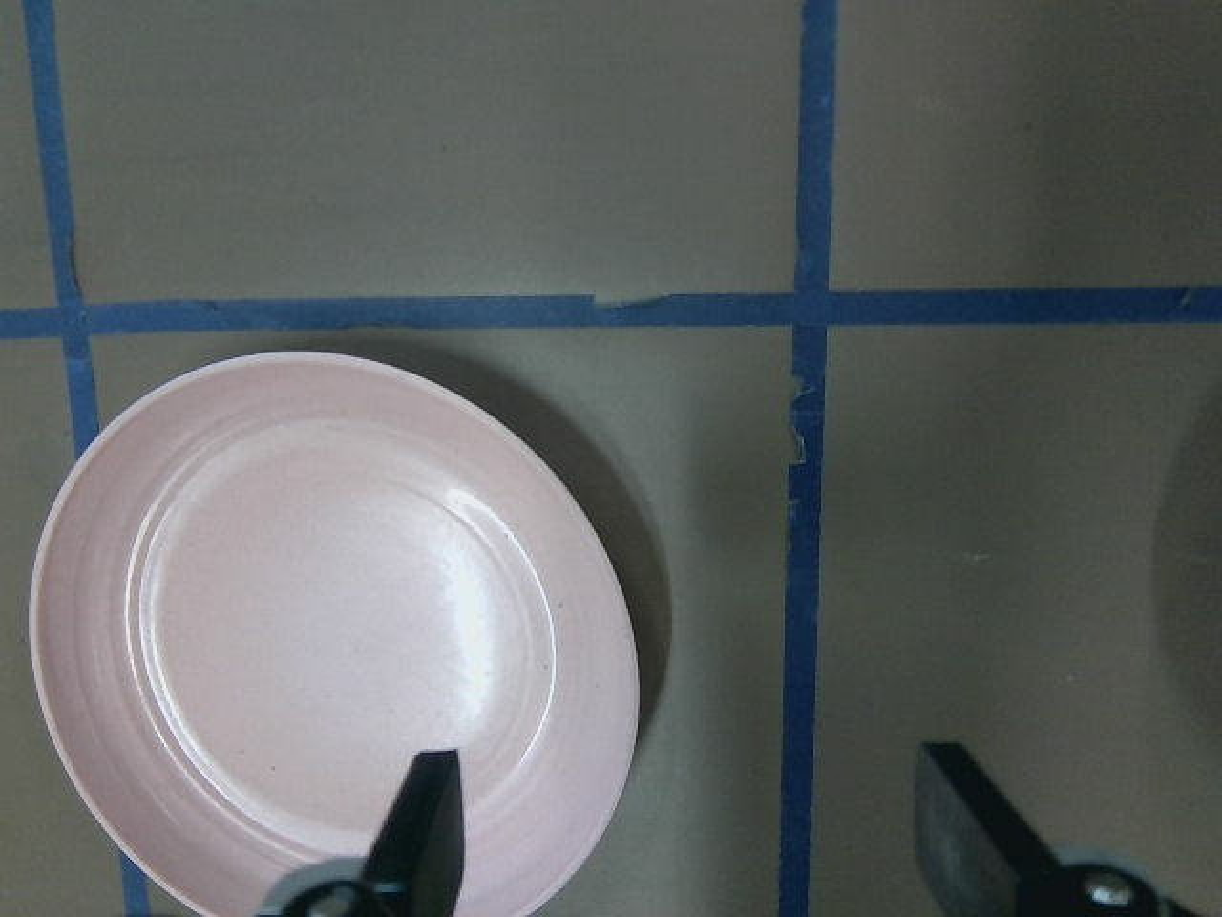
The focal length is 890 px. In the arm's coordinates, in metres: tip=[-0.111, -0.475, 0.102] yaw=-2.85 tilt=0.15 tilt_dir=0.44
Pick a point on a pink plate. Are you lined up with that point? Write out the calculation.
Pink plate: at (312, 574)
Spot straight below the gripper: (713, 591)
Error right in the picture ≈ -0.133 m
Error up in the picture ≈ 0.005 m
Picture right, in the arm's axes = (cos(yaw), sin(yaw)) = (cos(-2.85), sin(-2.85)) = (-0.958, -0.287)
Picture up, in the arm's axes = (-sin(yaw), cos(yaw)) = (0.287, -0.958)
Move = error right * picture right + error up * picture up = -0.133 * (-0.958, -0.287) + 0.005 * (0.287, -0.958) = (0.129, 0.033) m
New position = tip + move = (-0.111, -0.475) + (0.129, 0.033) = (0.018, -0.442) m
Distance to move = sqrt(0.129^2 + 0.033^2) = 0.133 m
Lined up (within 0.02 m)? 0.133 >= 0.02, so no
